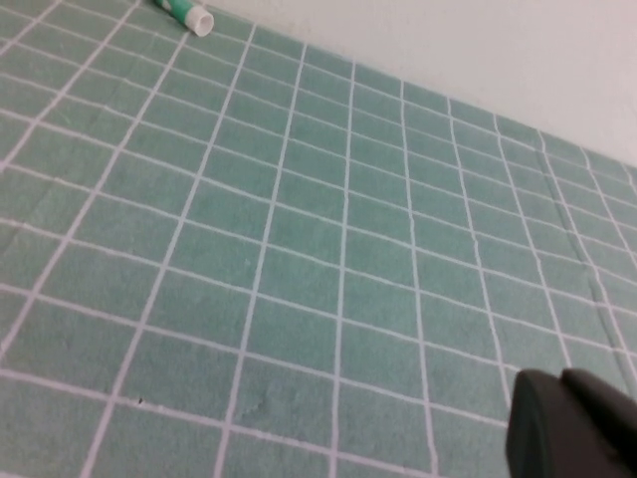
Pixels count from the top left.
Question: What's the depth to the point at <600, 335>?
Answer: 0.38 m

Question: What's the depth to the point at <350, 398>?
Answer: 0.28 m

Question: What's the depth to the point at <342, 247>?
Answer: 0.35 m

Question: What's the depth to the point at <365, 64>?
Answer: 0.54 m

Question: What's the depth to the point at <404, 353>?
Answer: 0.31 m

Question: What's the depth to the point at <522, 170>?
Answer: 0.50 m

